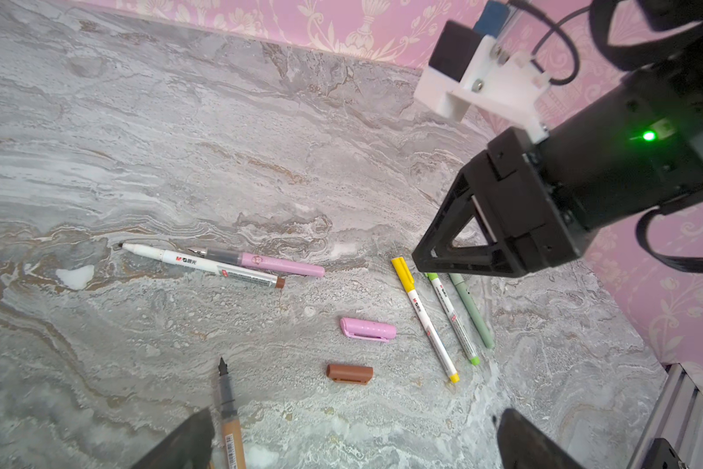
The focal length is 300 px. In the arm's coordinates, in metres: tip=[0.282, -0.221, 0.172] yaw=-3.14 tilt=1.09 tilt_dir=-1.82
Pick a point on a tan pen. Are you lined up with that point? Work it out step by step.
Tan pen: at (234, 454)
Going straight down, the gripper lands at: (259, 446)
Gap right in the picture ≈ -0.018 m
Gap up in the picture ≈ -0.005 m
Picture right, in the arm's axes = (cos(yaw), sin(yaw)) = (cos(-3.14), sin(-3.14)) = (-1.000, -0.002)
Picture up, in the arm's axes = (-sin(yaw), cos(yaw)) = (0.002, -1.000)
Move = gap right × picture right + gap up × picture up = -0.018 × (-1.000, -0.002) + (-0.005) × (0.002, -1.000) = (0.018, 0.005) m
Target = tip + move = (0.282, -0.221) + (0.018, 0.005) = (0.300, -0.216) m
Length of the move = √(0.018² + 0.005²) = 0.019 m
Lined up (within 0.02 m)? 0.019 < 0.02, so yes
